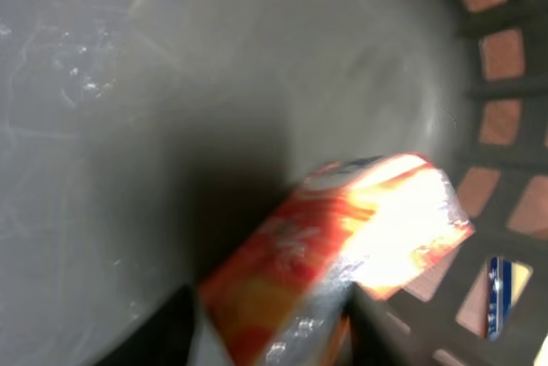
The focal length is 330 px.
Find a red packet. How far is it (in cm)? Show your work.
Position in the image: (370, 222)
Opposite edges: (223, 338), (436, 169)
Span in pixels = sqrt((436 - 223)**2 + (338 - 169)**2) = 272 px
Physical span ~ 7.6 cm
Distance = focal length * physical span / span in pixels = 330 * 7.6 / 272 = 9.2 cm
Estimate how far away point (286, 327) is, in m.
0.082
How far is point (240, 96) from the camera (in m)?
0.113
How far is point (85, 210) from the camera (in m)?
0.102
